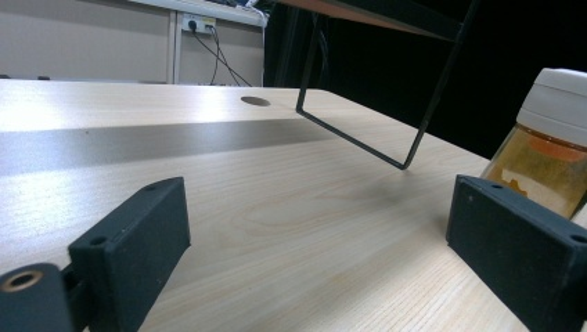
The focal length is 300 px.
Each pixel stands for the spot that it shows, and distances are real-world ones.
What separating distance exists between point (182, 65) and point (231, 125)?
143.0 cm

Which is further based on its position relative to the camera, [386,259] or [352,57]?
[352,57]

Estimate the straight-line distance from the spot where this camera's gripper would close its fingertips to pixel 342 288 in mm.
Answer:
107

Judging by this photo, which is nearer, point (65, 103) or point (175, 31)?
point (65, 103)

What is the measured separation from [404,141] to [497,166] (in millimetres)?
288

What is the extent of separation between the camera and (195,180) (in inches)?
10.71

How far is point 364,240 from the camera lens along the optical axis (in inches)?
9.58

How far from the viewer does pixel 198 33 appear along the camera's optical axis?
64.28 inches

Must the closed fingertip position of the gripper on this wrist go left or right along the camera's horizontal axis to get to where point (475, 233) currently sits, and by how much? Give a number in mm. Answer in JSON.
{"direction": "right", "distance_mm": 43}

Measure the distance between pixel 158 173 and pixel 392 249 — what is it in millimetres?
212

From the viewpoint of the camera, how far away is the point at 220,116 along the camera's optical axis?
1.457ft

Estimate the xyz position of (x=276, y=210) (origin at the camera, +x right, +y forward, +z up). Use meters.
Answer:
(-0.015, 0.255, -0.038)

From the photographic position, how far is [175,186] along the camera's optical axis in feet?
0.291

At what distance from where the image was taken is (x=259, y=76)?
2014 millimetres

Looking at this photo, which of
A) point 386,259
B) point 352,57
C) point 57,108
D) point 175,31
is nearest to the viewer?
point 386,259

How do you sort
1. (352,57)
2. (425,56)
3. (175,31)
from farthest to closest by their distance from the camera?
(175,31) → (352,57) → (425,56)

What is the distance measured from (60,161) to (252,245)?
189 mm

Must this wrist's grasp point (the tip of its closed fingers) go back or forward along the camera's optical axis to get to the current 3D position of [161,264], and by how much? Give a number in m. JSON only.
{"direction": "back", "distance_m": 0.034}

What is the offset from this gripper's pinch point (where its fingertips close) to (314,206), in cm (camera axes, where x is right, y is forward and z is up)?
(1.0, 15.9, -2.9)

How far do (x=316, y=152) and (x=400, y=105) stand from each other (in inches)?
30.98

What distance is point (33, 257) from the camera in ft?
0.545

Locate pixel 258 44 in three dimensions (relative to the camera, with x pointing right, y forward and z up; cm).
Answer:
(-22.4, 190.2, 77.1)

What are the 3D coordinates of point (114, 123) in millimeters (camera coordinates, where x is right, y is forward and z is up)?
(-208, 347, 50)

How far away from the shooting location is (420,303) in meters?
0.192

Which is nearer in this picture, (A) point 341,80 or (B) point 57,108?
(B) point 57,108

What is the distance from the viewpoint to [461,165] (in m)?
0.471

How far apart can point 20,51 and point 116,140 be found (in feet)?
4.419
